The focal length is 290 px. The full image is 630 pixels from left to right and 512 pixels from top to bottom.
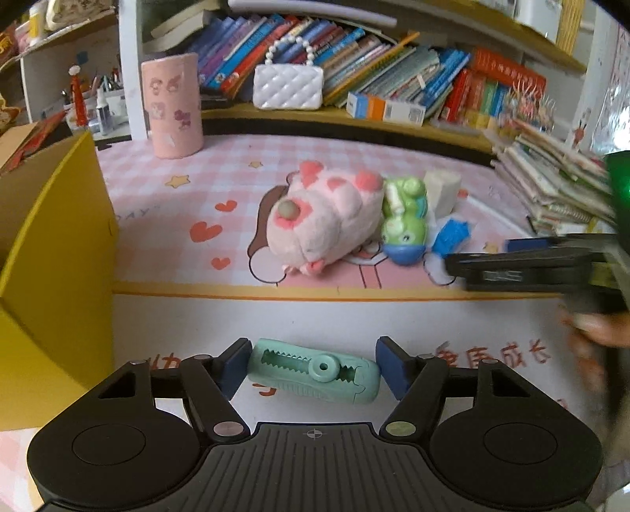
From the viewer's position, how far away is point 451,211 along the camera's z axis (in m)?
0.347

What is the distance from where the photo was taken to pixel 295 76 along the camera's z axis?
43.5 cm

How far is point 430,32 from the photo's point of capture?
444 mm

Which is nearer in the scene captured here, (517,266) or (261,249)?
(517,266)

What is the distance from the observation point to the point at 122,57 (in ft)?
1.119

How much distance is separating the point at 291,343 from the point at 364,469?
160 mm

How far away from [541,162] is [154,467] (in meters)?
0.582

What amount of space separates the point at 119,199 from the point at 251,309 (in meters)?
0.261

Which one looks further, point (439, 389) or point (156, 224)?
point (156, 224)

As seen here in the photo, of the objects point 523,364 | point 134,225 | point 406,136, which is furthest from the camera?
point 406,136

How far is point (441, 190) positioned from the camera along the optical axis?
0.307 m

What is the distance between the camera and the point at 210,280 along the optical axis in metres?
0.237

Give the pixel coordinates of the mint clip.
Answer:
(314, 371)

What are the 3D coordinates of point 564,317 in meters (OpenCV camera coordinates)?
(0.280, 0.051, 0.242)

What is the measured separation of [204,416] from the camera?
0.209 ft

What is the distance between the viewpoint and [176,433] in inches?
2.15

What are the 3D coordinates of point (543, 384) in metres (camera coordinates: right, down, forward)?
(0.199, 0.099, 0.186)

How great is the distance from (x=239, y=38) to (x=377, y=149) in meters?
0.351
